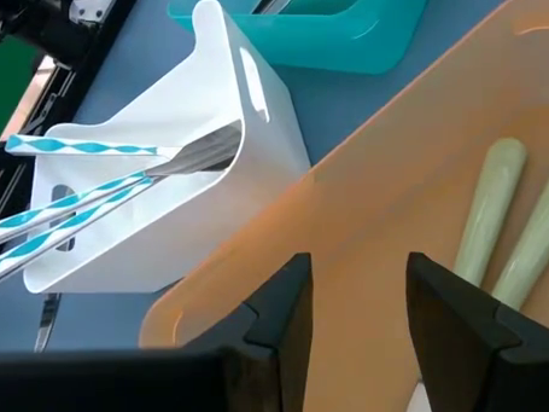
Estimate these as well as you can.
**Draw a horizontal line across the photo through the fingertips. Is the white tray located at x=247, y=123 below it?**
no

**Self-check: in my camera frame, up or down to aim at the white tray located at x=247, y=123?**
up

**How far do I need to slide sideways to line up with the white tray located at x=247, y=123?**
4.9 cm left

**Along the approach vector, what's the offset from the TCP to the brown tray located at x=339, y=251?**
11.7 cm

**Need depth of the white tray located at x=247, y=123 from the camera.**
19.4 cm

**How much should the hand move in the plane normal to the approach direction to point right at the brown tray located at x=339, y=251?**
0.2 cm left; 5.5 cm down

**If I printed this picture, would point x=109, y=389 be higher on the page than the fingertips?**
no

